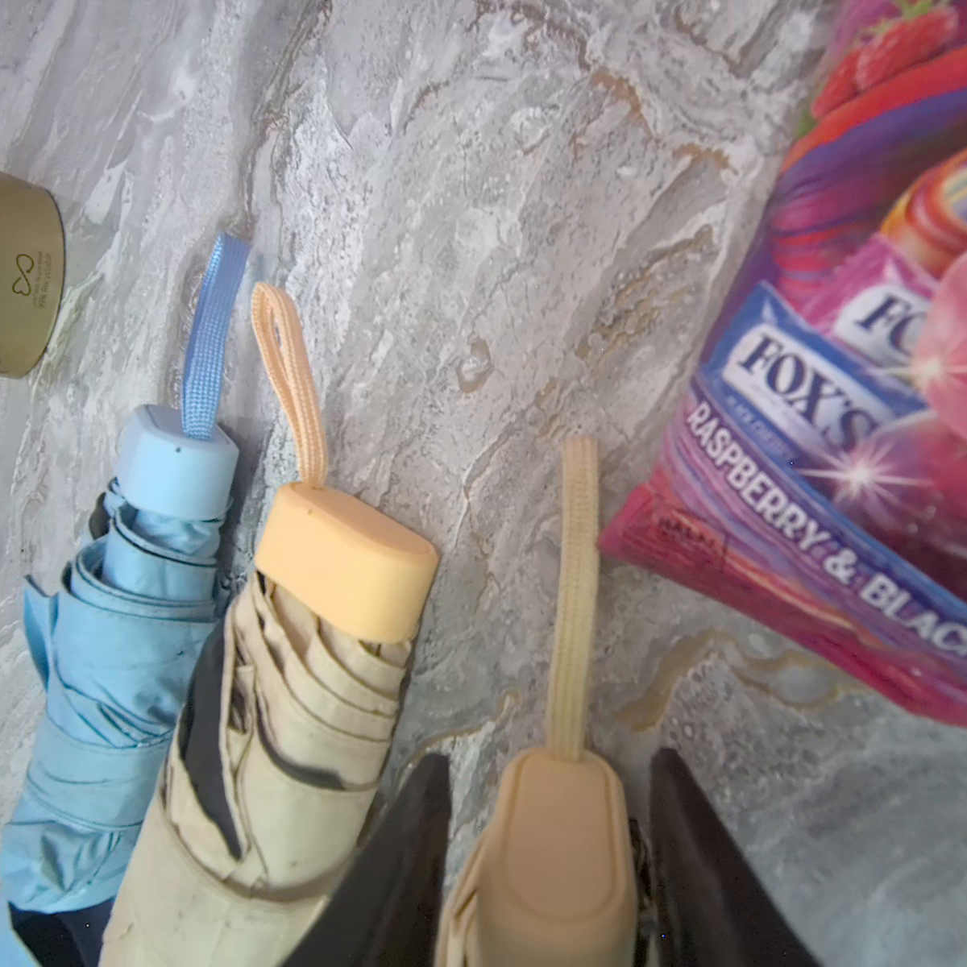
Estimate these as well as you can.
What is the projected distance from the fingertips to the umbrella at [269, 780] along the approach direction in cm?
2.3 cm.
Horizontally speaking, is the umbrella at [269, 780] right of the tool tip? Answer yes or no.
No.
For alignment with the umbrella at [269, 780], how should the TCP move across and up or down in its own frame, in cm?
6.6 cm left and 3.2 cm down.
